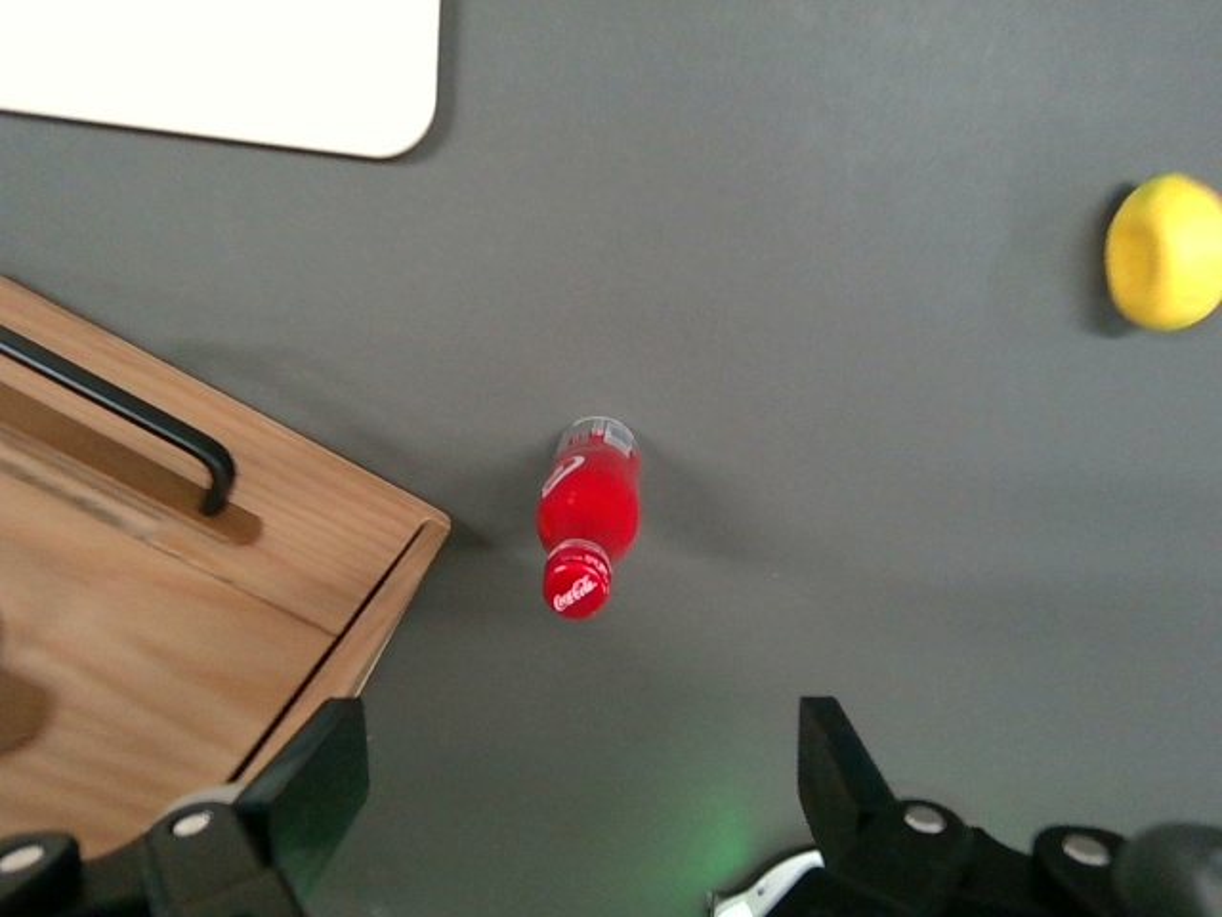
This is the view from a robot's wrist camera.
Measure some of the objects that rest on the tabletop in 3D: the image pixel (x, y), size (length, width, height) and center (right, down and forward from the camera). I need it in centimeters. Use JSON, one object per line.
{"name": "red coca-cola bottle", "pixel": [589, 505], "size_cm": [4.8, 3.8, 18.6], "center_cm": [-1.0, 1.5, 38.2]}

